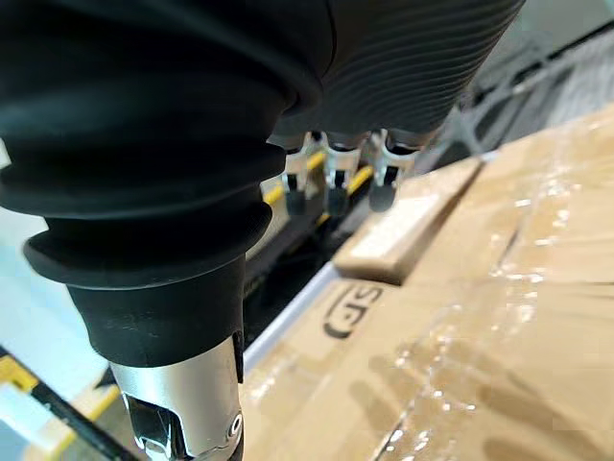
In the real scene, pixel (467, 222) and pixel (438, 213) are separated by 7.3cm, point to point.
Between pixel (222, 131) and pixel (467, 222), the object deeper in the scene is pixel (467, 222).
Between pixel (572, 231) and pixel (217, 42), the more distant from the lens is pixel (572, 231).
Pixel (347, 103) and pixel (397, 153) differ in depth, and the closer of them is pixel (347, 103).
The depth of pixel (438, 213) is 38.3cm.
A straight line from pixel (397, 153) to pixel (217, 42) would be 10.5cm long.
